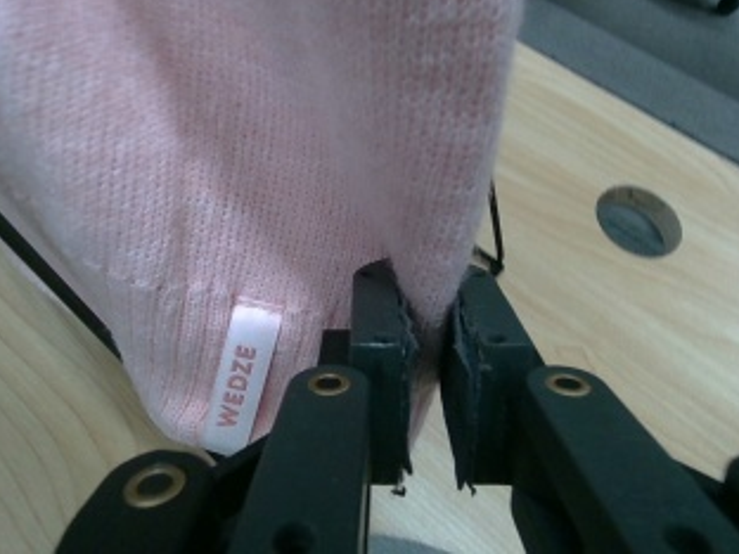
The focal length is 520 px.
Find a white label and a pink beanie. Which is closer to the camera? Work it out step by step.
White label: at (252, 335), depth: about 13.1 cm
Pink beanie: at (223, 140), depth: about 10.3 cm
Comparison: 10.3 < 13.1
Answer: pink beanie
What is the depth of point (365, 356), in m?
0.08
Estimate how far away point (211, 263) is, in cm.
12.1
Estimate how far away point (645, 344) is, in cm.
25.3
